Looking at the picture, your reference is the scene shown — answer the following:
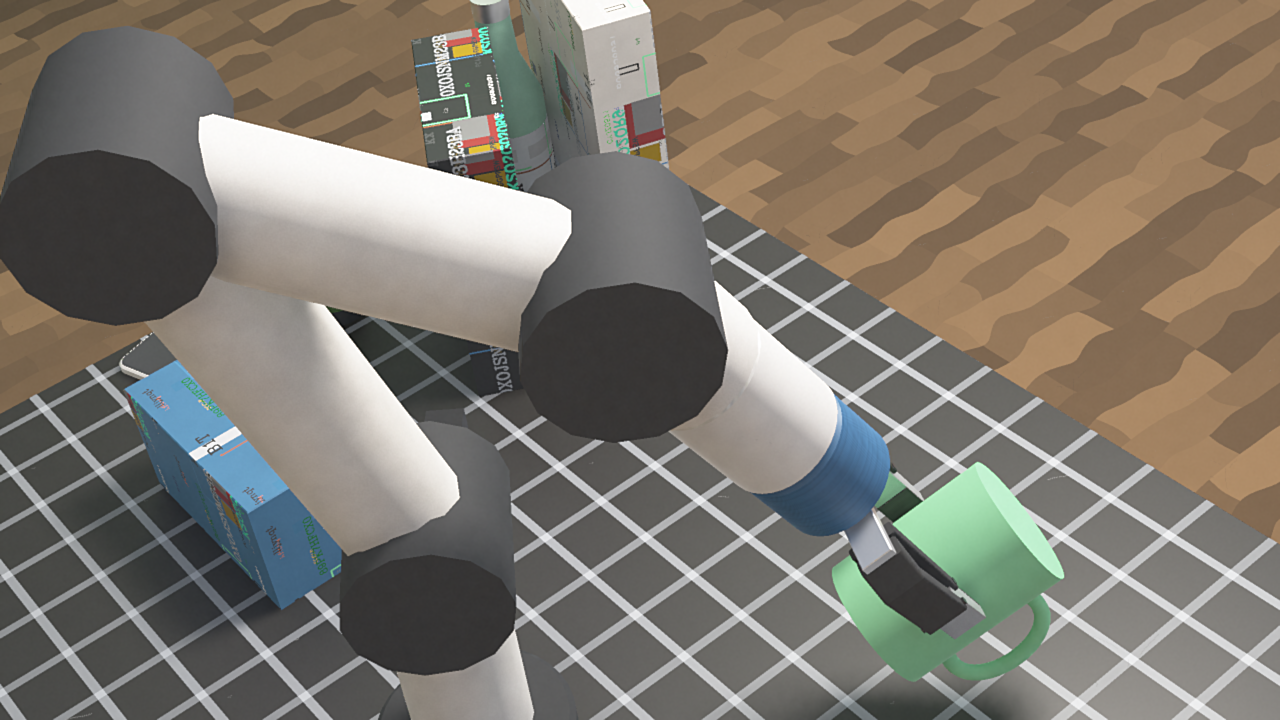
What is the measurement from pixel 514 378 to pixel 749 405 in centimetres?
52.9

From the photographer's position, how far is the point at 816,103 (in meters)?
3.14

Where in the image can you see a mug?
[981,567]

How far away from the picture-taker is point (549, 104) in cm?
150.0

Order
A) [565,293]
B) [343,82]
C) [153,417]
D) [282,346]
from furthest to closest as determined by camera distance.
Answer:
[343,82], [153,417], [282,346], [565,293]

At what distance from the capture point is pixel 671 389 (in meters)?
0.87

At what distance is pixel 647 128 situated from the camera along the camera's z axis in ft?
4.49

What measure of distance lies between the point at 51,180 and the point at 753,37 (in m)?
2.62

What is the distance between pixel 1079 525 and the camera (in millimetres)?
1263

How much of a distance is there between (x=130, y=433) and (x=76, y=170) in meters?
0.68

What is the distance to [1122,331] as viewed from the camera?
2618mm

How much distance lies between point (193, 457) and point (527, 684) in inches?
12.06

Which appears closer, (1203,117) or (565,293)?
(565,293)

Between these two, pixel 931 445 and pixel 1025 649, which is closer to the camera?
pixel 1025 649

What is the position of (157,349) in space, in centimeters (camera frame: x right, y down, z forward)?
(-39.7, -0.9, 150.8)

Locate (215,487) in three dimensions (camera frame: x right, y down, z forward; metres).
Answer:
(-0.291, 0.087, 1.255)

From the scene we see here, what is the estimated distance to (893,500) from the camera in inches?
43.71

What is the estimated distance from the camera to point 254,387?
2.975ft
